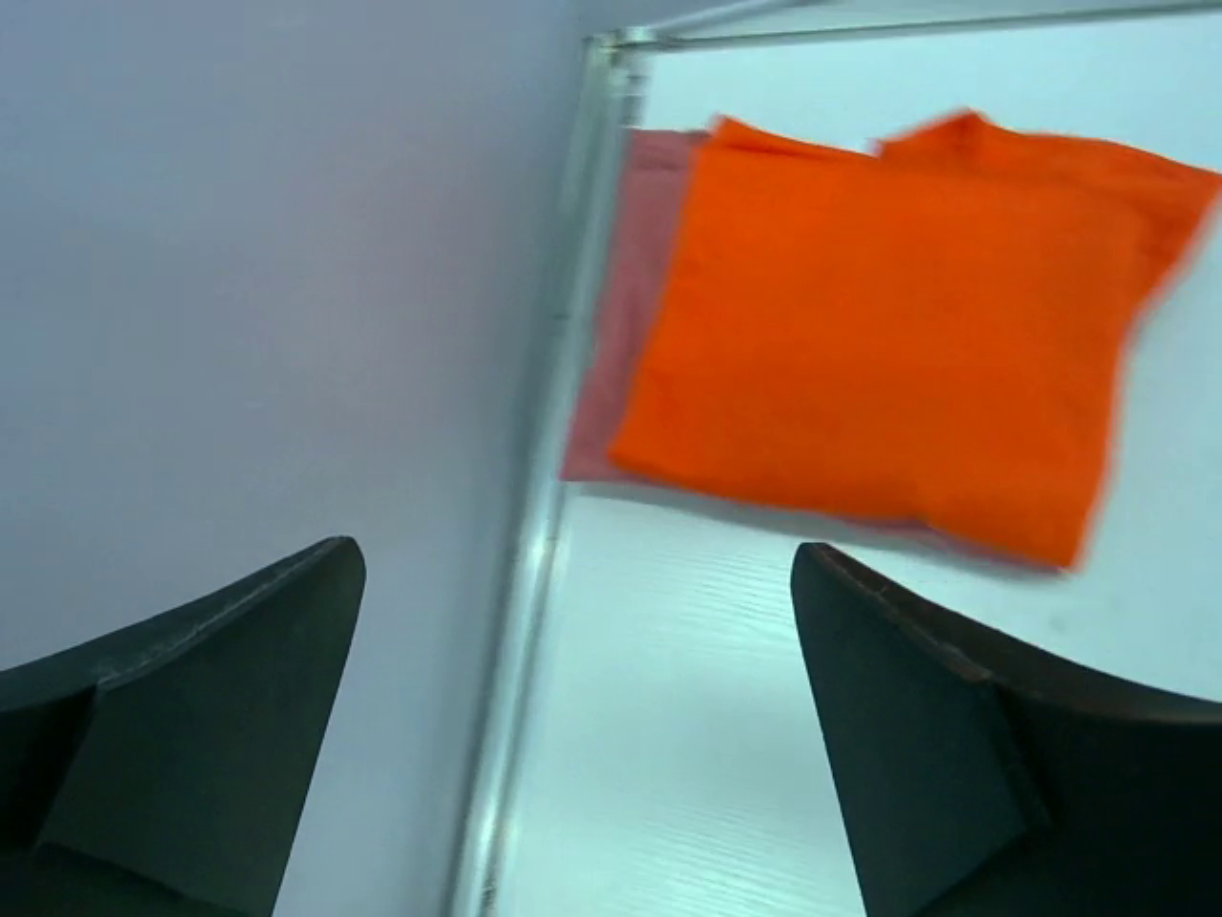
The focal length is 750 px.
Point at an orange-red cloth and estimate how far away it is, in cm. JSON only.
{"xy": [888, 339], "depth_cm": 36.3}
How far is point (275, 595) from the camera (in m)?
0.112
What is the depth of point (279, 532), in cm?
31.3
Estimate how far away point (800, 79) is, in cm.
50.3
